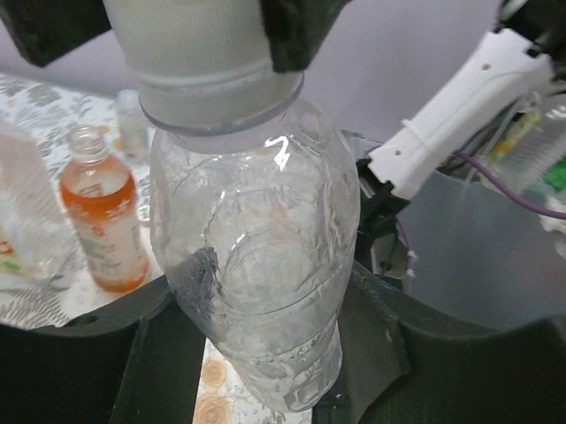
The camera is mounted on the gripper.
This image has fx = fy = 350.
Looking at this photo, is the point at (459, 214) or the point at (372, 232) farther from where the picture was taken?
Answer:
the point at (459, 214)
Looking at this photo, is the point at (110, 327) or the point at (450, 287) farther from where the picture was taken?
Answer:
the point at (450, 287)
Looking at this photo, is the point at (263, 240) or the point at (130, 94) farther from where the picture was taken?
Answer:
the point at (130, 94)
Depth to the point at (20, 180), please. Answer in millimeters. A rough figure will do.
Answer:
approx. 310 mm
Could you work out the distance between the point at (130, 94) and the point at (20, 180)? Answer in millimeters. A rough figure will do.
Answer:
approx. 225 mm
